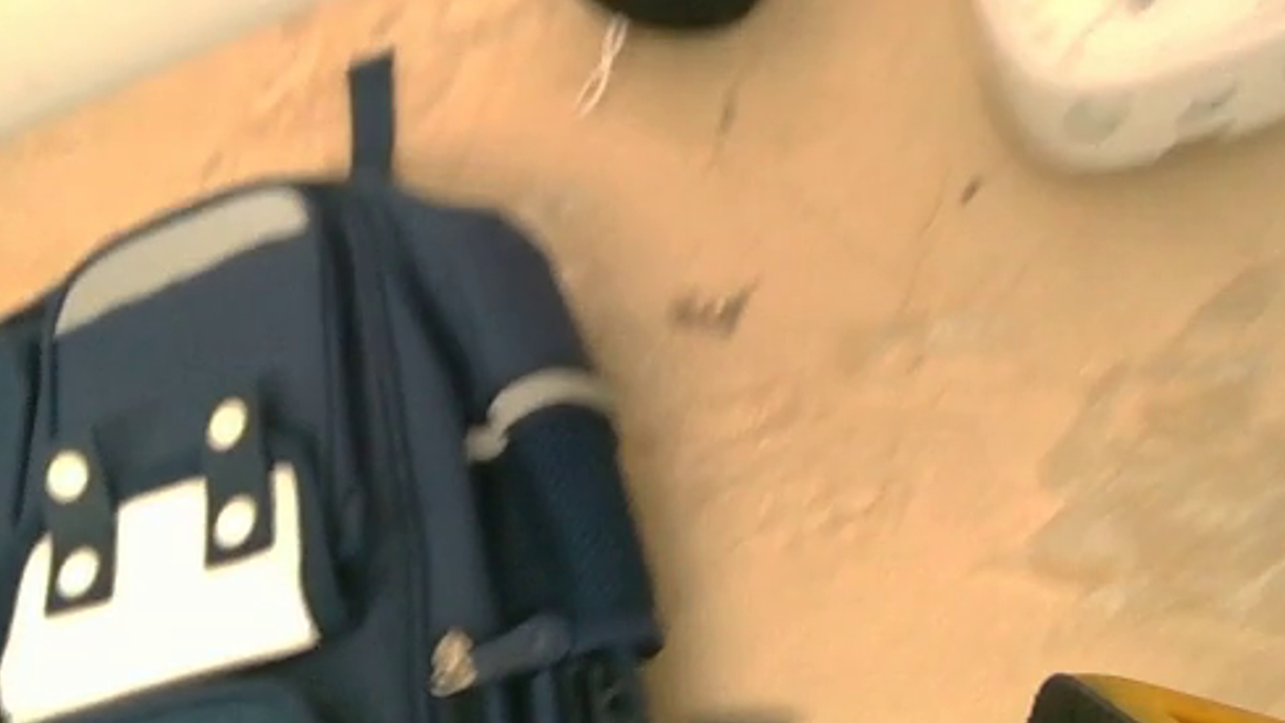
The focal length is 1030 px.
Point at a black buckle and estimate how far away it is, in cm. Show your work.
Pixel: (597, 703)
Endpoints: (555, 717), (645, 717)
Span in the image = 645 - 555 = 90 px
True span: about 2.5 cm
Depth = focal length * true span / span in the image = 1030 * 2.5 / 90 = 28.6 cm
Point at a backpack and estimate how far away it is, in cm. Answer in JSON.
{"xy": [264, 511], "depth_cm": 31.2}
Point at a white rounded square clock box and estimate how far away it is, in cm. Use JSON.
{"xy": [1165, 11], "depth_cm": 31.1}
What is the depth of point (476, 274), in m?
0.351
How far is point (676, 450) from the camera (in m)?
0.358
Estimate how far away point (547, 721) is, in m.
0.289
